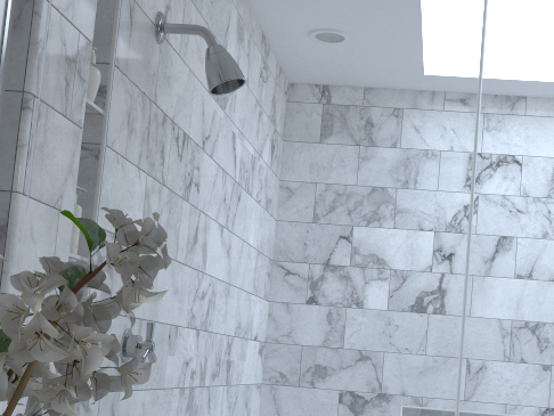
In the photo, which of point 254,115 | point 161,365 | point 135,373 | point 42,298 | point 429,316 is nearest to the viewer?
point 42,298

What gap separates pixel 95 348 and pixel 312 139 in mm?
5806

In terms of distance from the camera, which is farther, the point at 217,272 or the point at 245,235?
the point at 245,235

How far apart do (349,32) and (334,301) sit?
1.76 meters

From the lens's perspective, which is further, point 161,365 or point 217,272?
point 217,272

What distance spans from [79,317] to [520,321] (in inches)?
198

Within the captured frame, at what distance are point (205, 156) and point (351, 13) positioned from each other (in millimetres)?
1424

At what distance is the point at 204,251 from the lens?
18.6 feet

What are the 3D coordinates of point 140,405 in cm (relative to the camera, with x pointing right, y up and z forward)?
(-65, -95, 486)

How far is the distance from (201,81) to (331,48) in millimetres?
1115

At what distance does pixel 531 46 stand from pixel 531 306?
1.82m

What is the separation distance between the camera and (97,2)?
580 cm

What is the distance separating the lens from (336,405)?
231 inches

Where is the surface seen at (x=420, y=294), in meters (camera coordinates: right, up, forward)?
(0.88, -0.53, 6.13)

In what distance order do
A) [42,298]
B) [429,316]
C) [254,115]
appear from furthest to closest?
[254,115], [429,316], [42,298]

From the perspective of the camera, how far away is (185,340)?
529cm

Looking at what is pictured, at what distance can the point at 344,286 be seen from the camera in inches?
248

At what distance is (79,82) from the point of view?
5451 millimetres

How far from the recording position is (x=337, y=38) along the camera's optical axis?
6.64 metres

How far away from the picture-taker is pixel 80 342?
43.7 inches

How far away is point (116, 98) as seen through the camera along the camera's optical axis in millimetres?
5542

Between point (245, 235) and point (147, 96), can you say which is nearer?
point (147, 96)

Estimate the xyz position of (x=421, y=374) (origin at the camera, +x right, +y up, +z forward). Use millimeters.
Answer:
(844, -975, 5839)
